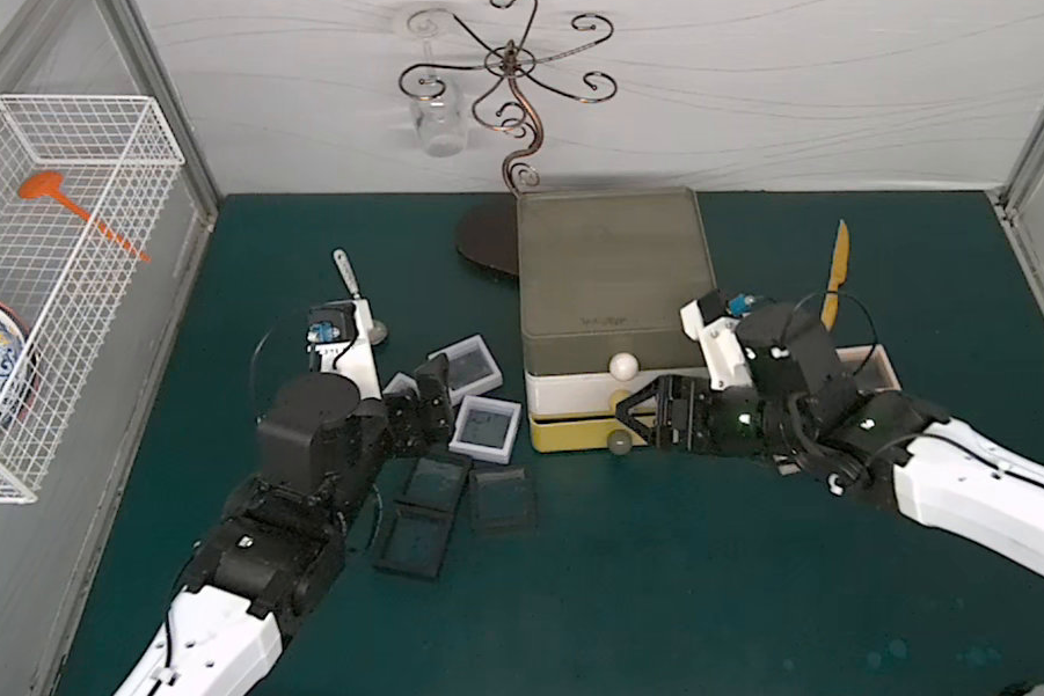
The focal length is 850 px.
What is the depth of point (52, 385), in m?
0.627
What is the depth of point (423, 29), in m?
0.941
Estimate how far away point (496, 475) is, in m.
0.948
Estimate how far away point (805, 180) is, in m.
1.220
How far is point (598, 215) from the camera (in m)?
0.934
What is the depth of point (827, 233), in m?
1.197
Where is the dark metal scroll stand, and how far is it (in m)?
(503, 105), 0.860 m
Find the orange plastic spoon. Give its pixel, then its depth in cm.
(45, 184), 79.7 cm
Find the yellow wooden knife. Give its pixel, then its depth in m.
(841, 240), 1.190 m
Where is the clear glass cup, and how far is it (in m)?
(440, 134), 1.055 m
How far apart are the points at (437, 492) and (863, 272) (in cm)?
63.5
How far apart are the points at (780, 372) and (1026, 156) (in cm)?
77.7
